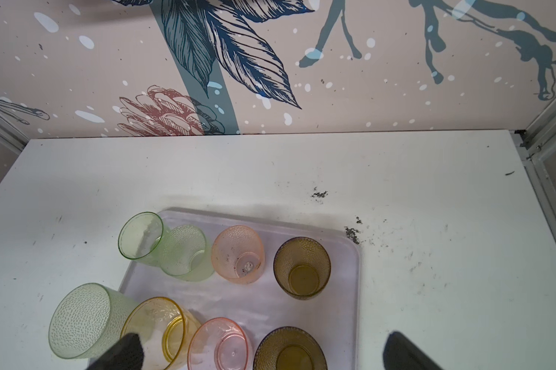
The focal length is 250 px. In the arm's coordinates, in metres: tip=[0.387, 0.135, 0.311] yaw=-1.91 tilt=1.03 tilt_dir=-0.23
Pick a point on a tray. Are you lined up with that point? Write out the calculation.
Tray: at (255, 304)
Spot straight below the gripper: (301, 360)
Offset right in the picture ~ -0.064 m
Offset up in the picture ~ 0.070 m
Picture right, in the arm's axes = (cos(yaw), sin(yaw)) = (cos(-1.91), sin(-1.91)) = (-0.333, -0.943)
Picture up, in the arm's axes = (-sin(yaw), cos(yaw)) = (0.943, -0.333)
Move = offset right * picture right + offset up * picture up = -0.064 * (-0.333, -0.943) + 0.070 * (0.943, -0.333) = (0.087, 0.037) m
Target = tip + move = (0.387, 0.135) + (0.087, 0.037) = (0.474, 0.172) m
Length of the move = sqrt(0.087**2 + 0.037**2) = 0.095 m
Lined up (within 0.02 m)? 0.095 >= 0.02, so no
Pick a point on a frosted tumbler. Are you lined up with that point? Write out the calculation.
Frosted tumbler: at (92, 312)
Spot straight below the gripper: (301, 360)
Offset right in the picture ~ -0.242 m
Offset up in the picture ~ 0.047 m
Picture right, in the arm's axes = (cos(yaw), sin(yaw)) = (cos(-1.91), sin(-1.91)) = (-0.333, -0.943)
Picture up, in the arm's axes = (-sin(yaw), cos(yaw)) = (0.943, -0.333)
Move = offset right * picture right + offset up * picture up = -0.242 * (-0.333, -0.943) + 0.047 * (0.943, -0.333) = (0.125, 0.213) m
Target = tip + move = (0.387, 0.135) + (0.125, 0.213) = (0.512, 0.348) m
Length of the move = sqrt(0.125**2 + 0.213**2) = 0.247 m
Lined up (within 0.02 m)? 0.247 >= 0.02, so no
